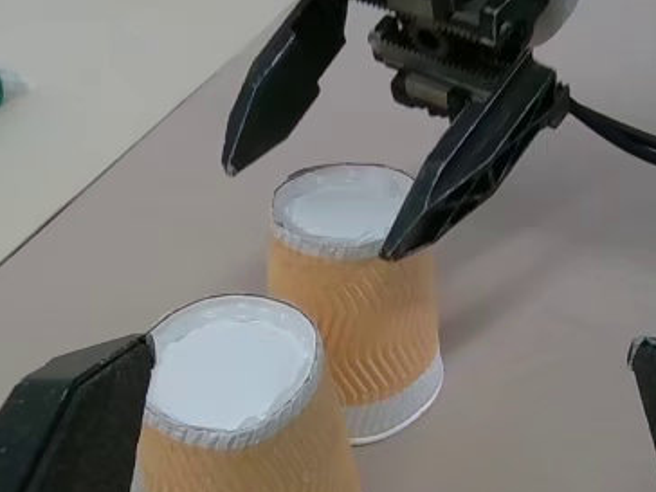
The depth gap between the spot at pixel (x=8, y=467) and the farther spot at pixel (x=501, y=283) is 258 mm.
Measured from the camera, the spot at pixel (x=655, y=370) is 96 mm away.
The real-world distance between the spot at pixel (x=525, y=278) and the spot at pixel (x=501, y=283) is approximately 11 mm.
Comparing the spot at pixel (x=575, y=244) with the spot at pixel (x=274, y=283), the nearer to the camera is the spot at pixel (x=274, y=283).
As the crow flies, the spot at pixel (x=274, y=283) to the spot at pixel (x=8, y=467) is 171 mm.
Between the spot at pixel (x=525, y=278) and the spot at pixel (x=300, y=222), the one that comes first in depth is the spot at pixel (x=300, y=222).
